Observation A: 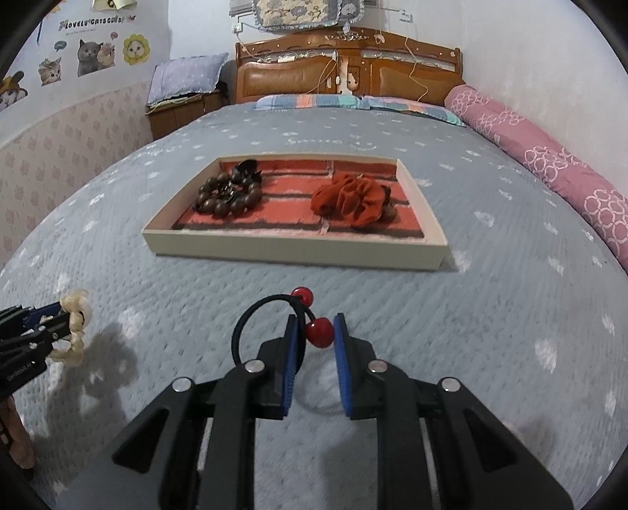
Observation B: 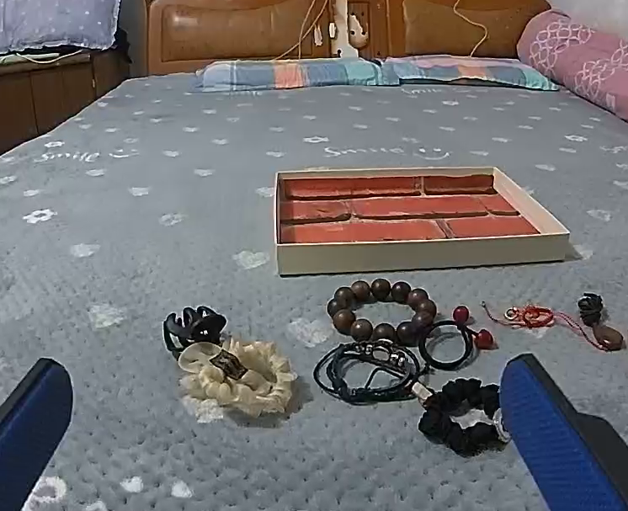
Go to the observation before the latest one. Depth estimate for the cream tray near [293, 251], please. Approx. 8.8 inches
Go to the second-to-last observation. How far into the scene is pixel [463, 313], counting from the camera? Approx. 7.2 inches
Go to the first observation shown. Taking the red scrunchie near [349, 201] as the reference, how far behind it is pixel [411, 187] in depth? Approx. 2.1 inches
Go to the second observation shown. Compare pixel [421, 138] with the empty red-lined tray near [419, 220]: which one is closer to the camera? The empty red-lined tray near [419, 220]
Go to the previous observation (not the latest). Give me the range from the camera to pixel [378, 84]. Approx. 53.6 inches
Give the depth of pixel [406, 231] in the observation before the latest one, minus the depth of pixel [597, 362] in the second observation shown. -4.6 inches
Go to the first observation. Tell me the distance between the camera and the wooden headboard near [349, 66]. Approx. 52.5 inches
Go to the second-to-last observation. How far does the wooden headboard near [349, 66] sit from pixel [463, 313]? Approx. 72.4 inches
